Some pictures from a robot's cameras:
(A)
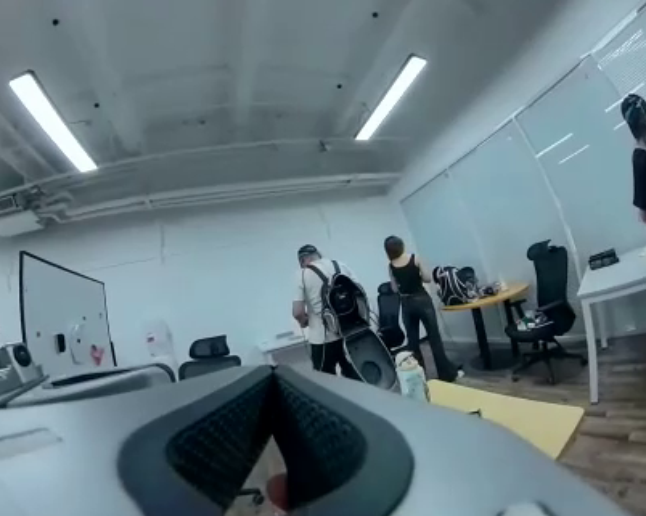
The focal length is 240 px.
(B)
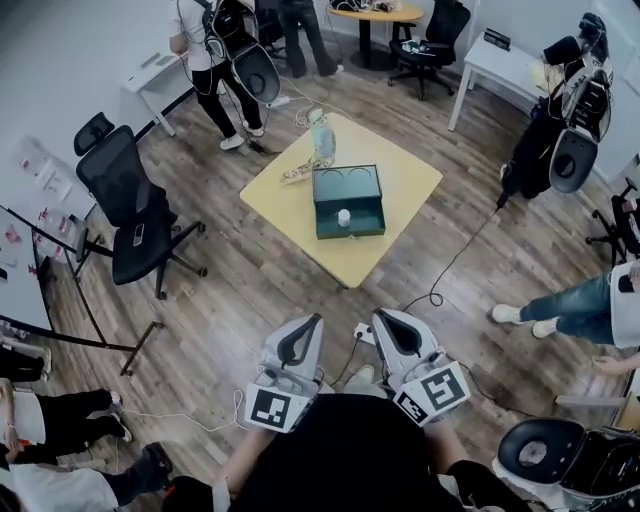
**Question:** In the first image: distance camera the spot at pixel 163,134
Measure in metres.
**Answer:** Around 2.56m.

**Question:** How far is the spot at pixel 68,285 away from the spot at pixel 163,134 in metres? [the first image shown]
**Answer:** Estimated: 2.40m.

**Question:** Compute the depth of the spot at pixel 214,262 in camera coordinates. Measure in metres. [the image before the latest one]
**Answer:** It's 3.01m away.

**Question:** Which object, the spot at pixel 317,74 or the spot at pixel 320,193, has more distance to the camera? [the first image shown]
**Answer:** The spot at pixel 320,193 sits farther back.

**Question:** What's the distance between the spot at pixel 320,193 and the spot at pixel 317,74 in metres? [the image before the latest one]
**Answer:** Straight line: 1.76m.

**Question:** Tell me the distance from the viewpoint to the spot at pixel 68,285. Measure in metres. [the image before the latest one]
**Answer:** I'd say 1.12m.

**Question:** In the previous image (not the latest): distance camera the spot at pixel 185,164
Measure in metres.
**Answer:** 3.09m, roughly.

